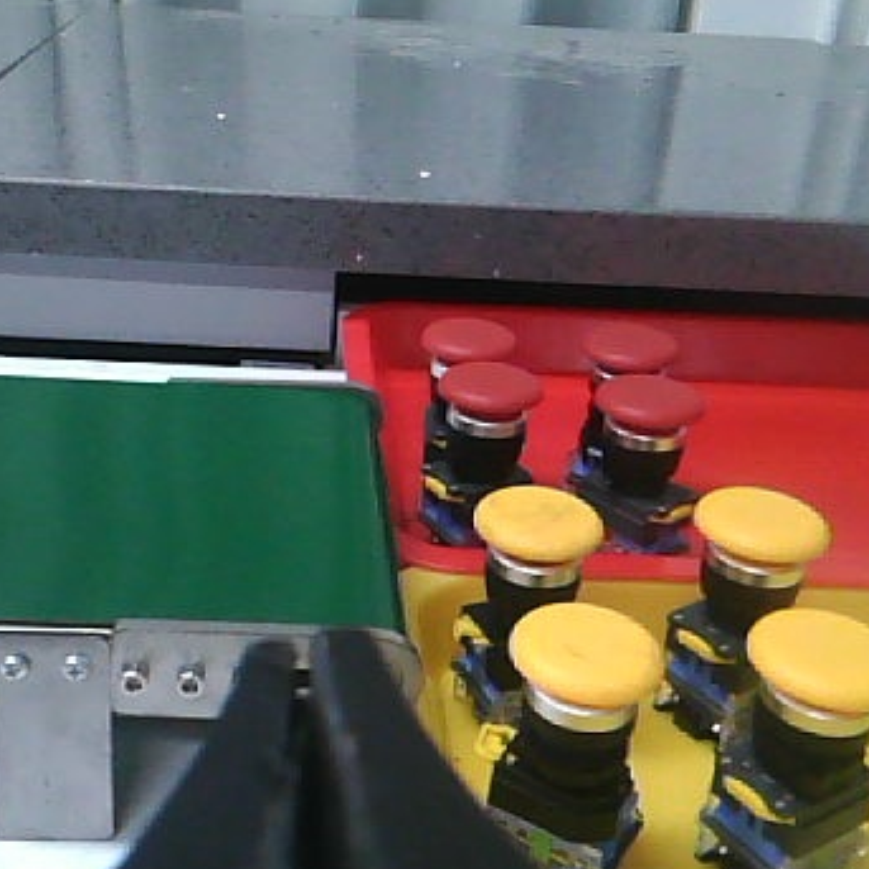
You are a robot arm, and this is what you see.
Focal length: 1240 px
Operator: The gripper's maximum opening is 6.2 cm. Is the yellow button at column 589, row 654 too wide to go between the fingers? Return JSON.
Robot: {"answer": false}
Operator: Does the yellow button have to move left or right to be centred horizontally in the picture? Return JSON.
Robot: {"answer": "left"}
